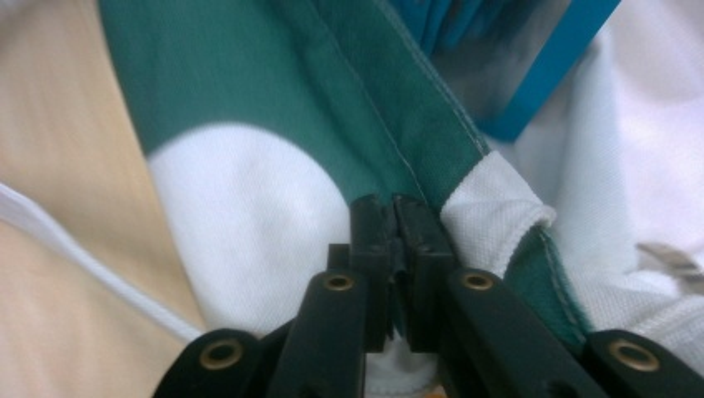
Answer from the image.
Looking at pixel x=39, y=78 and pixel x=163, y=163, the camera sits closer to pixel x=163, y=163.
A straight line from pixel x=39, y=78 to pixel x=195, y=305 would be 5 inches long.
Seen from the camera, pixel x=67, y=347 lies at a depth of 5 inches.
